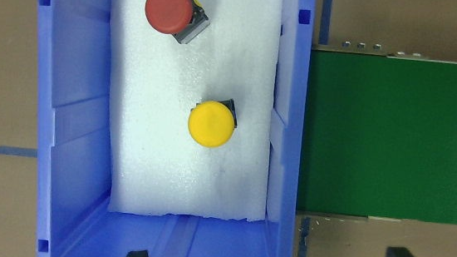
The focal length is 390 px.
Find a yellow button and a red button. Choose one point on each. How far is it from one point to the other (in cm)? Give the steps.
Yellow button: at (213, 125), depth ≈ 31.8 cm
Red button: at (168, 8), depth ≈ 30.7 cm
Difference across the image ≈ 9.9 cm
Depth difference = 31.8 − 30.7 = 1.1 cm
Straight-line distance = √(difference across the image² + depth difference²) = √(9.9² + 1.1²) = 10.0 cm
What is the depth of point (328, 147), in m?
0.358
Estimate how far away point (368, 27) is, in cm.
41.2
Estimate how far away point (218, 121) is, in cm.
31.8
